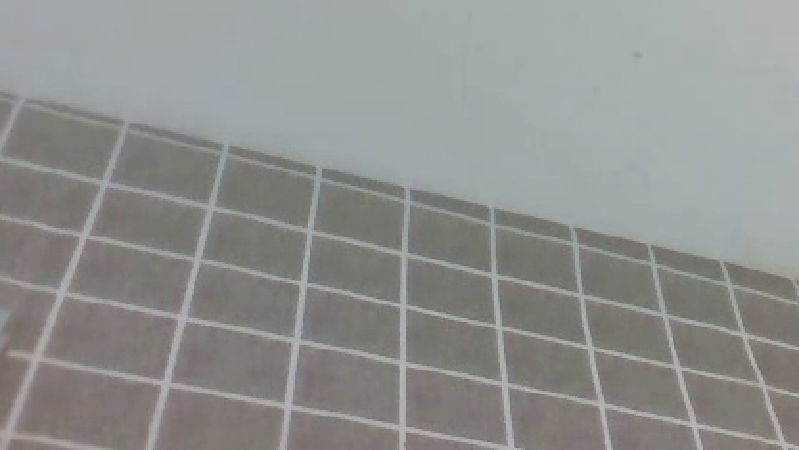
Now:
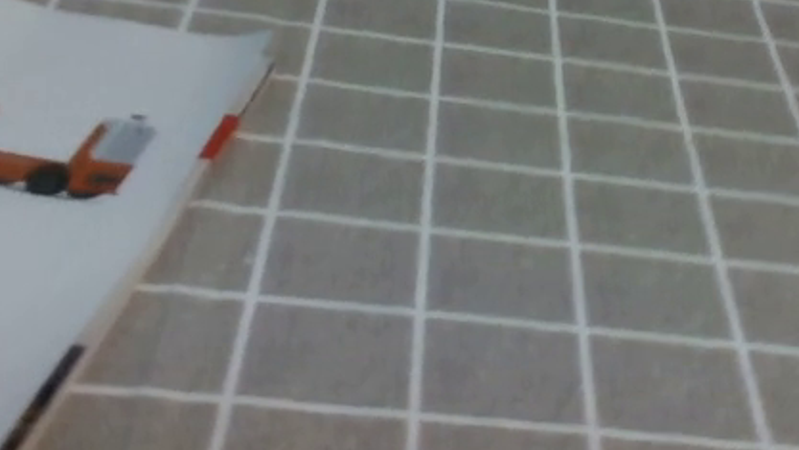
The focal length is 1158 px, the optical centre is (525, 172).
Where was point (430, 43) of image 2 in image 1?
[174, 316]
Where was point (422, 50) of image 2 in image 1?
[164, 325]
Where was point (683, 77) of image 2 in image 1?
[411, 367]
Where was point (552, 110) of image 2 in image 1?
[280, 403]
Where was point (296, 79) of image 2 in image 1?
[29, 357]
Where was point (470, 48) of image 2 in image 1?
[213, 325]
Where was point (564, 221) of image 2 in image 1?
out of view
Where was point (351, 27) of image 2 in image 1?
[97, 294]
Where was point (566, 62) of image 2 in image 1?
[303, 344]
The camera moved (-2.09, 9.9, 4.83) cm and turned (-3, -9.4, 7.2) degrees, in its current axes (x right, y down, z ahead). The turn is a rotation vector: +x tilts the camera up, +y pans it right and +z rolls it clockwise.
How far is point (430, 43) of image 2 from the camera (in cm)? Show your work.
In image 1: (174, 316)
Lens distortion: small
Without the rotation = (174, 316) rotated by (3, 9.4, -7.2) degrees = (390, 280)
Parallax in y = 280 − 43 = 237 px
Pixels from centre = 280 − 172 = 108 px
Depth = (focal length × move down − pixels from centre × move ahead) / parallax = (1158 × 9.9 − 108 × 4.83) / 237 = (11464.2 − 521.64) / 237 = 10942.56 / 237 = 46.2 cm
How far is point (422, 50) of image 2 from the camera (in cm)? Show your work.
In image 1: (164, 325)
Lens distortion: small
Without the rotation = (164, 325) rotated by (3, 9.4, -7.2) degrees = (382, 290)
Parallax in y = 290 − 50 = 240 px
Pixels from centre = 290 − 172 = 118 px
Depth = (focal length × move down − pixels from centre × move ahead) / parallax = (1158 × 9.9 − 118 × 4.83) / 240 = (11464.2 − 569.94) / 240 = 10894.26 / 240 = 45.4 cm
